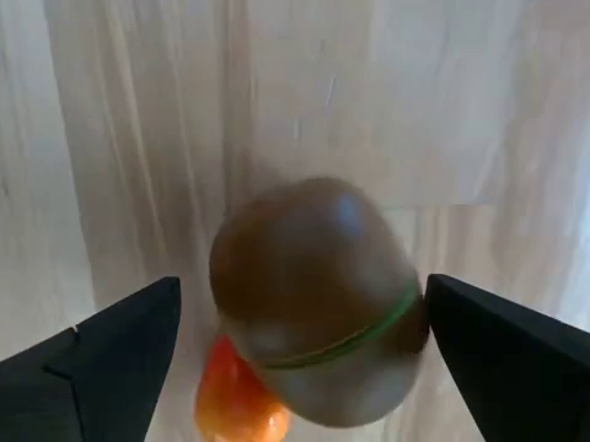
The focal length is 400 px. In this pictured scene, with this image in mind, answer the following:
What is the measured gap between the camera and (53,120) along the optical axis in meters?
0.110

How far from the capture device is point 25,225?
0.385 feet

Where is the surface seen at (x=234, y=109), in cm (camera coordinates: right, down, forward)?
(-1.8, -3.3, 11.7)

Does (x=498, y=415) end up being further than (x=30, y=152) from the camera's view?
No

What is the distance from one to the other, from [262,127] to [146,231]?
4.9 cm

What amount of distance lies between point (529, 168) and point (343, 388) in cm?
9.5

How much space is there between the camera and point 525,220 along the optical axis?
14.0cm

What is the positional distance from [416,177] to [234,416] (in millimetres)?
92

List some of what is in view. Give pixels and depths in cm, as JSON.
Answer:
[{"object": "brown kiwi", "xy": [330, 322], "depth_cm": 9.1}, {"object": "small orange fruit", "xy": [236, 395], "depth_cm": 11.5}]

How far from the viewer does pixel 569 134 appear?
0.133m

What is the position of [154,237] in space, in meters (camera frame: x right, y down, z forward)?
(-0.045, 0.005, 0.125)

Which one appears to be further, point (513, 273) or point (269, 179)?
point (513, 273)

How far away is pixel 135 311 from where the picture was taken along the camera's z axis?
0.262ft

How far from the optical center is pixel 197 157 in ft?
0.391

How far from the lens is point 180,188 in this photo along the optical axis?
0.398 ft

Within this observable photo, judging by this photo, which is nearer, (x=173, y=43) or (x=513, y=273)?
(x=173, y=43)

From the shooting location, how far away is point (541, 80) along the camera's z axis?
0.416ft

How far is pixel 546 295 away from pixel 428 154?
7.3cm
